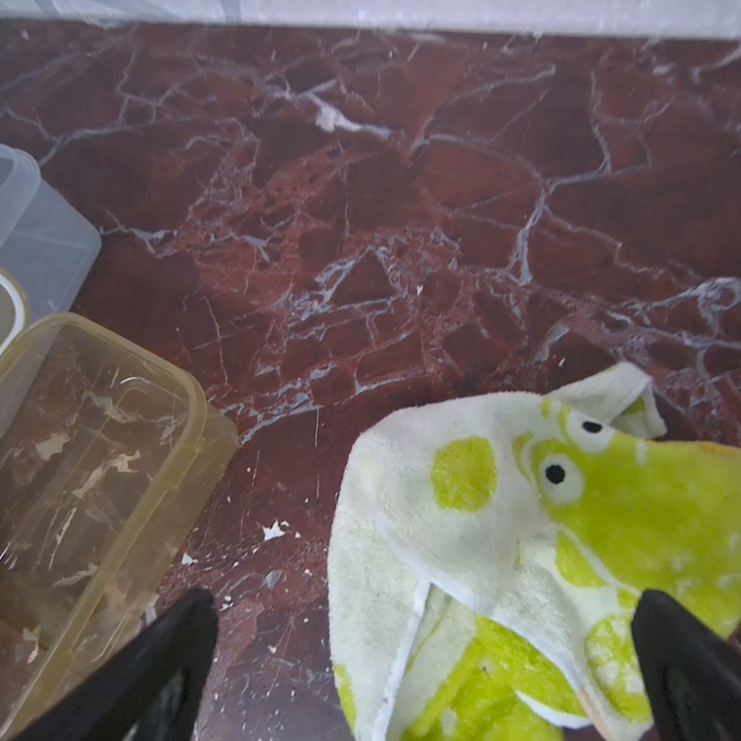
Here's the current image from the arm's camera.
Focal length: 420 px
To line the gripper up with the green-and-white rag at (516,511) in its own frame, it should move 4.1 cm right and 4.8 cm down.
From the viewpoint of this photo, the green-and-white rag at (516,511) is 18.6 cm away.
